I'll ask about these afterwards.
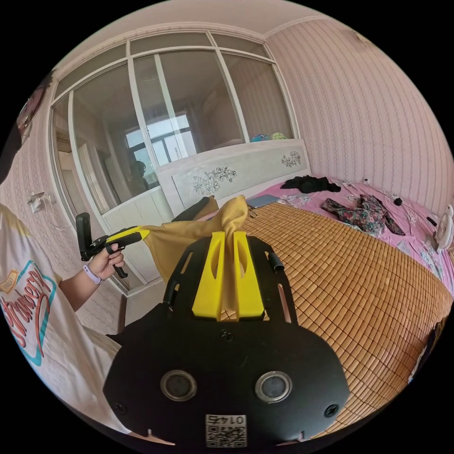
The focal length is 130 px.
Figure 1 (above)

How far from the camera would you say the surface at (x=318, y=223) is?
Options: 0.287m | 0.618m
0.618m
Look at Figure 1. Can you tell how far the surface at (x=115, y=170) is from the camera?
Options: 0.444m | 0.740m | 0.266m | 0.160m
0.740m
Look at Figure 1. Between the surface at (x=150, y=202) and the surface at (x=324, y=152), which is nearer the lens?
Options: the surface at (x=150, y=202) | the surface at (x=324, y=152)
the surface at (x=150, y=202)
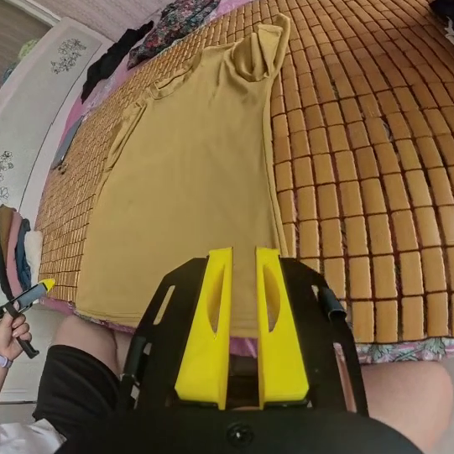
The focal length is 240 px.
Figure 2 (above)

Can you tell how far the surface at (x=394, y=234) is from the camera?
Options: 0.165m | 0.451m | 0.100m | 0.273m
0.165m
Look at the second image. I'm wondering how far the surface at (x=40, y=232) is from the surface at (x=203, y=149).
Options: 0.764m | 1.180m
0.764m
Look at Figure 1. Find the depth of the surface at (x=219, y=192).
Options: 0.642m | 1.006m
1.006m
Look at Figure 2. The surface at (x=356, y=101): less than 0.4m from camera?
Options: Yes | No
Yes
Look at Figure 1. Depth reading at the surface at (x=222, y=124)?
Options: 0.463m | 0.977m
0.977m
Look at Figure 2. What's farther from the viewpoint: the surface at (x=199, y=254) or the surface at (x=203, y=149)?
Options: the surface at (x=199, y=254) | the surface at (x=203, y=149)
the surface at (x=203, y=149)
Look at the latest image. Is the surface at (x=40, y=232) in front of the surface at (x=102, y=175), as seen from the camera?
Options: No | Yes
No
